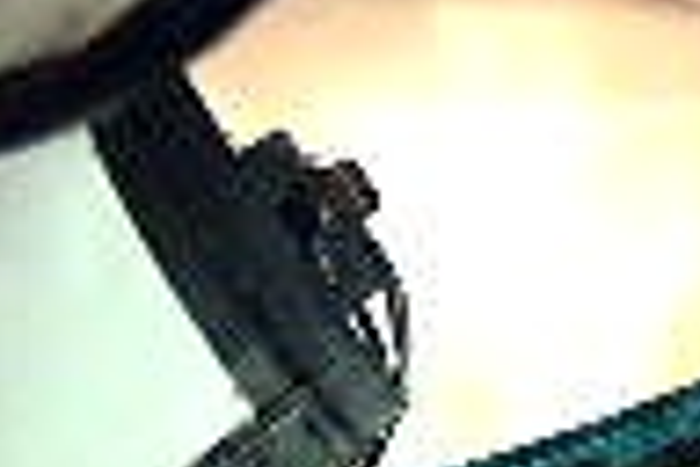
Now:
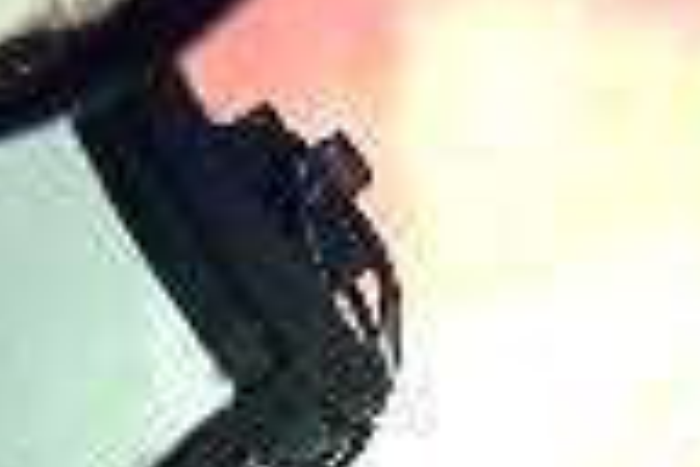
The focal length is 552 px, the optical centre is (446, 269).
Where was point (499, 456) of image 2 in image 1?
[457, 153]
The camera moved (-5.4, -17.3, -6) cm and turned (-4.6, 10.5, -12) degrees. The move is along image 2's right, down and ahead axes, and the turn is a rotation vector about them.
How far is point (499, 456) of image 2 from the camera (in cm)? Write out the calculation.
Same point in image 1: (457, 153)
Lens distortion: small
Without the rotation = (457, 153) rotated by (4.6, -10.5, 12) degrees = (384, 99)
Disparity in y = 99 - 456 = -357 px
Pixels from centre = 99 - 269 = -170 px
Depth = (focal length * move down - pixels from centre * move ahead) / disparity = (552 * (-17.3) - (-170) * (-6)) / (-357) = (-9549.6 - 1020) / (-357) = -10569.6 / (-357) = 29.6 cm
